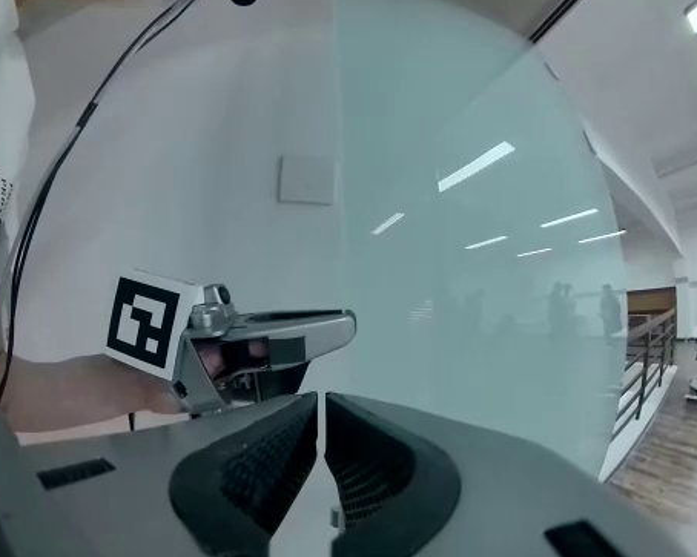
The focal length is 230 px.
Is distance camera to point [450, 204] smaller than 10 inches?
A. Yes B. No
B.
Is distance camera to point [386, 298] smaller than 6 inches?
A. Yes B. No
B.
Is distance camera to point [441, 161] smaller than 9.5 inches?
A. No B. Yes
A.
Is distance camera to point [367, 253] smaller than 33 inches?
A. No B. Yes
B.
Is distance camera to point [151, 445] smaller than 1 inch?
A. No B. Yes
A.
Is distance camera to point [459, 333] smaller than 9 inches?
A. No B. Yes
A.
